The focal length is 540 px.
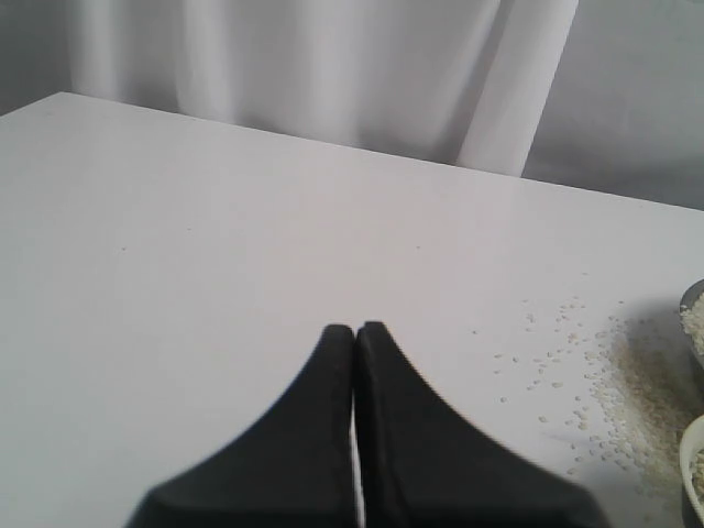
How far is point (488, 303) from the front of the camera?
1.436 ft

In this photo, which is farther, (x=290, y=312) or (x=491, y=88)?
(x=491, y=88)

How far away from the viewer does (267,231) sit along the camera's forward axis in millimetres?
492

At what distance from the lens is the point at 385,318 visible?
413mm

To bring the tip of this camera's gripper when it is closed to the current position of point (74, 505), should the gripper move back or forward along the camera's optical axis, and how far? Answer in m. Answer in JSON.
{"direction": "forward", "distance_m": 0.149}

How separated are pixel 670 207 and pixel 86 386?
0.619 m

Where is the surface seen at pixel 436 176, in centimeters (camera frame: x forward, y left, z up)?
(63.6, -10.1, 7.4)

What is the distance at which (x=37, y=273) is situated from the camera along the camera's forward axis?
1.342 ft

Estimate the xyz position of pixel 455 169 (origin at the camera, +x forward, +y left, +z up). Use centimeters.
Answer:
(65.8, -12.9, 8.5)

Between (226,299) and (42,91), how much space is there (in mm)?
544

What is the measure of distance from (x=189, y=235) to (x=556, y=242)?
1.136 feet

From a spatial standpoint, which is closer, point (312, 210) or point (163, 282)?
point (163, 282)

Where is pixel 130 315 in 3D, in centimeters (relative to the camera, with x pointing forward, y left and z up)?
(38.2, 15.4, -5.3)

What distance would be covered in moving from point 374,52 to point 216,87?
207 mm

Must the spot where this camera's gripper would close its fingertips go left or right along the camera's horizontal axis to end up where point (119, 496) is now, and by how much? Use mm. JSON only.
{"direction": "left", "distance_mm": 117}

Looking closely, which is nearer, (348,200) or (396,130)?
(348,200)

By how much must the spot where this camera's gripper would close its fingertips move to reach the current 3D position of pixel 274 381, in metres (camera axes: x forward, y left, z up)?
(0.224, 0.050, -0.058)

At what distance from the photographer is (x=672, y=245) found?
551 millimetres

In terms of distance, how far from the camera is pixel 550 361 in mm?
388

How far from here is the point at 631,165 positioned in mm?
661

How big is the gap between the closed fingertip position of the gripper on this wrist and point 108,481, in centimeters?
22.3

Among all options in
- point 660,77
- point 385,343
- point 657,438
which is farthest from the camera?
point 660,77

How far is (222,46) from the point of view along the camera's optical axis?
0.667m

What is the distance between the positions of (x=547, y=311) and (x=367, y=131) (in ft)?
1.175

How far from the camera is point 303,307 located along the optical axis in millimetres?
409

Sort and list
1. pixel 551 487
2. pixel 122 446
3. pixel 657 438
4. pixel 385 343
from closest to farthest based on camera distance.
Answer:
pixel 551 487 < pixel 385 343 < pixel 122 446 < pixel 657 438
